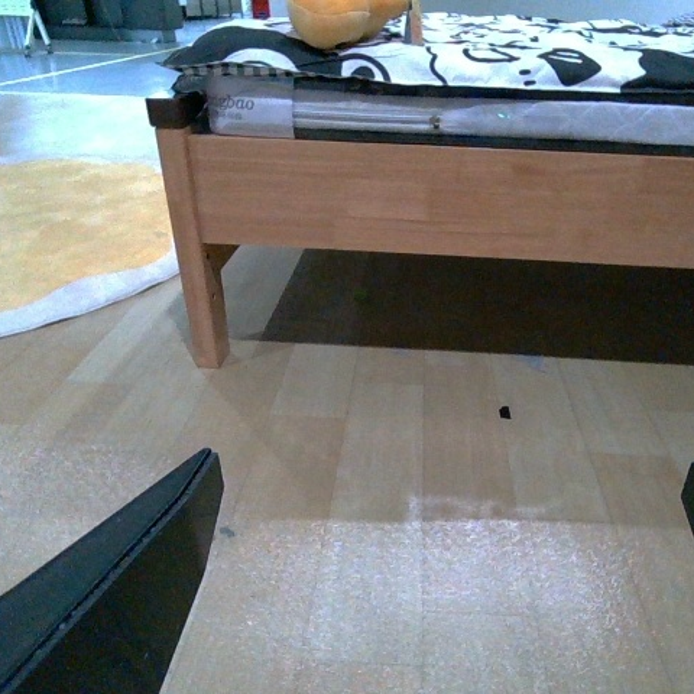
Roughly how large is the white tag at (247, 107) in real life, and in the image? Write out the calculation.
Actual size: about 11.8 cm
Edge pixels: (208, 107), (292, 107)
Apparent size = 292 - 208 = 84 px
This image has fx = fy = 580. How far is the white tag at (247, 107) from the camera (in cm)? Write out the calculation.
Distance from the camera = focal length * actual size / apparent size = 580 * 11.8 / 84 = 81.5 cm
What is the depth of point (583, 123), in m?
0.773
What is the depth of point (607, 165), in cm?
79.0
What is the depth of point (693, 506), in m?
0.099
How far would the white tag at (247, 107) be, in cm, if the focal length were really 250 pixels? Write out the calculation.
Distance from the camera = focal length * actual size / apparent size = 250 * 11.8 / 84 = 35.1 cm
